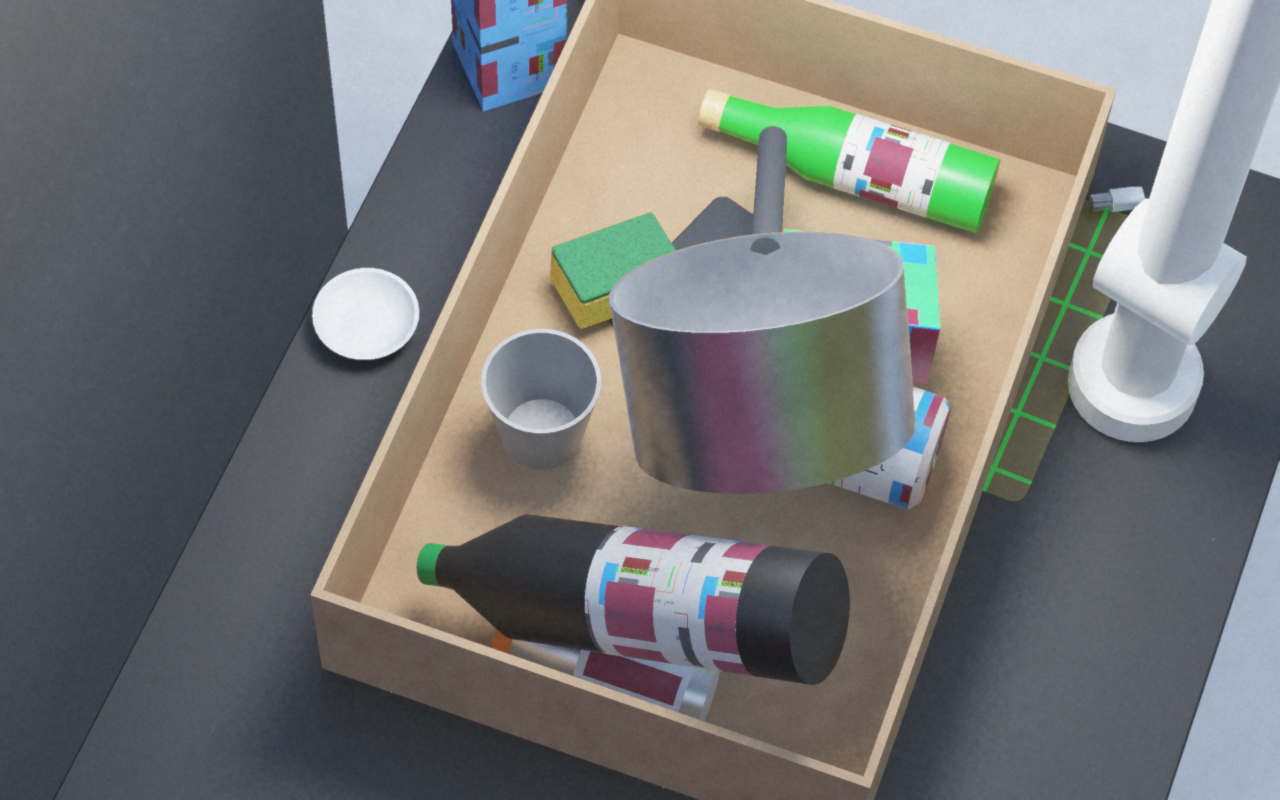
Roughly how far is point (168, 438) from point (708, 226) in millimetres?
622

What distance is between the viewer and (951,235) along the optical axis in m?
2.427

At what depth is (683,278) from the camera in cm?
220.6

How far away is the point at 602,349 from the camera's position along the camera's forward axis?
2.371 m

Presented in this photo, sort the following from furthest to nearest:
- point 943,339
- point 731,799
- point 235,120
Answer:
point 235,120
point 943,339
point 731,799

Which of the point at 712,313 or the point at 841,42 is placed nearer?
the point at 712,313

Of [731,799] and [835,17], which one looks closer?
[731,799]

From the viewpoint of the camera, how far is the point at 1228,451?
2344 millimetres

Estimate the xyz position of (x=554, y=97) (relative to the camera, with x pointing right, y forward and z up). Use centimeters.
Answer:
(-6.4, 235.5, 22.7)

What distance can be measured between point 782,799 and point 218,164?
2.739ft

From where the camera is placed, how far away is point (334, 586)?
7.113ft

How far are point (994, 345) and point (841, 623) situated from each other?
14.22 inches

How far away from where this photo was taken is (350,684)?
2.235 meters

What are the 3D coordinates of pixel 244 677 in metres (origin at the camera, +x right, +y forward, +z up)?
(-0.281, 2.236, -0.197)

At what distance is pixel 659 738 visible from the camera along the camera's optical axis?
213.1 cm

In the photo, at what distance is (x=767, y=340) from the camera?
2030 millimetres

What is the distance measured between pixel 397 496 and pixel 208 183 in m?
0.497
